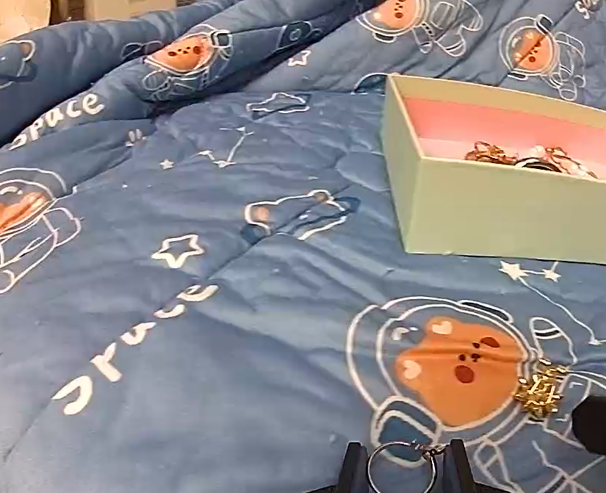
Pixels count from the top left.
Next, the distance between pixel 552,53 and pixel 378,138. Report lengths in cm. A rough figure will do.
24 cm.

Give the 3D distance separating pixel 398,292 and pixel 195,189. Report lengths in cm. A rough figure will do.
13 cm.

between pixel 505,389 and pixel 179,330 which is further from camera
Pixel 179,330.

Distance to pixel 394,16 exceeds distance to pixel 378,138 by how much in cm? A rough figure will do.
6 cm.

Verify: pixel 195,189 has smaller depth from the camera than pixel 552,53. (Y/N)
Y.

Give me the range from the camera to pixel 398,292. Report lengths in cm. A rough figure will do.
17 cm.

